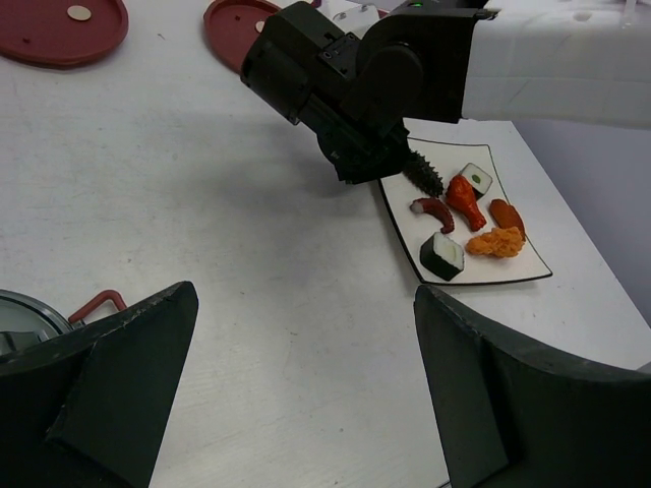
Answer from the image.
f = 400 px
Query: right of the claw: the sushi cube at (x=441, y=254)? Return a boolean.
Result: true
Query: Is the tool tip left of the white plate at (x=484, y=269)? Return a boolean.
Result: true
Query: If the end effector travels 12 inches straight along where it's pointed, does it stop short of the sushi cube at (x=441, y=254)? Return a boolean.
Result: false
